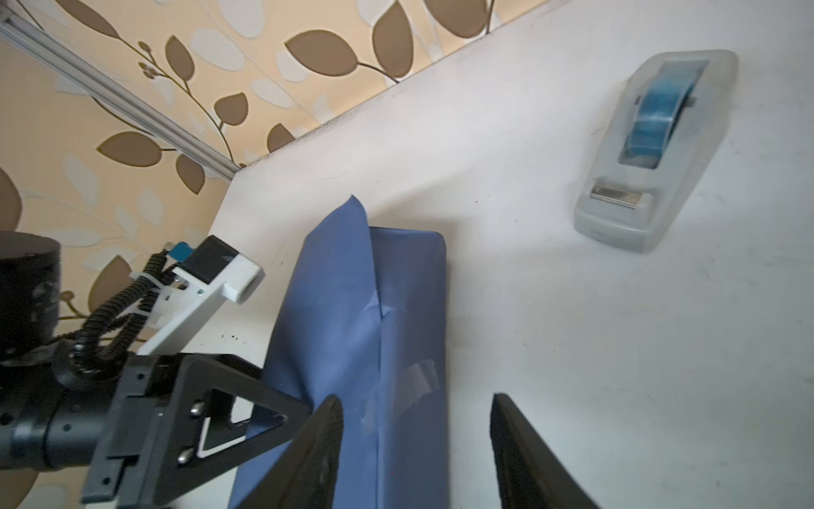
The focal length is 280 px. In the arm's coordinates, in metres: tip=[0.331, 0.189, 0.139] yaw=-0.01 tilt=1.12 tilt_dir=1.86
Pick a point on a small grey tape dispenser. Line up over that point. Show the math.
Small grey tape dispenser: pixel (665, 133)
Where the gripper would land: (512, 425)
Error right in the image ≈ 0.128 m
Error up in the image ≈ 0.133 m
Image right, in the arm's axes = (cos(yaw), sin(yaw)) = (cos(-0.01), sin(-0.01)) = (1.000, -0.010)
Image up, in the arm's axes = (-sin(yaw), cos(yaw)) = (0.010, 1.000)
Move = error right * image right + error up * image up = 0.128 * (1.000, -0.010) + 0.133 * (0.010, 1.000) = (0.129, 0.132) m
New position = tip + move = (0.331, 0.189) + (0.129, 0.132) = (0.460, 0.321) m
Distance to move = sqrt(0.129^2 + 0.132^2) = 0.185 m
Already lined up (within 0.02 m)? 0.185 >= 0.02, so no
